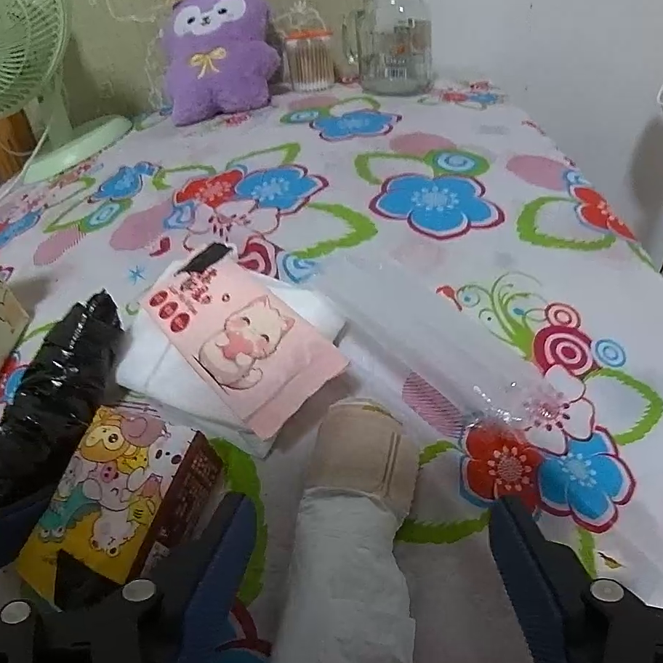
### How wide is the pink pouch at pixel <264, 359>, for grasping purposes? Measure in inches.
1.5 inches

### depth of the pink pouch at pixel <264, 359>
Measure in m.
0.148 metres

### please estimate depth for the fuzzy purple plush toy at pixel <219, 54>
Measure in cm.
38.2 centimetres

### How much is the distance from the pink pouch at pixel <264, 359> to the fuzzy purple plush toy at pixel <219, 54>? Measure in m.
0.455 metres

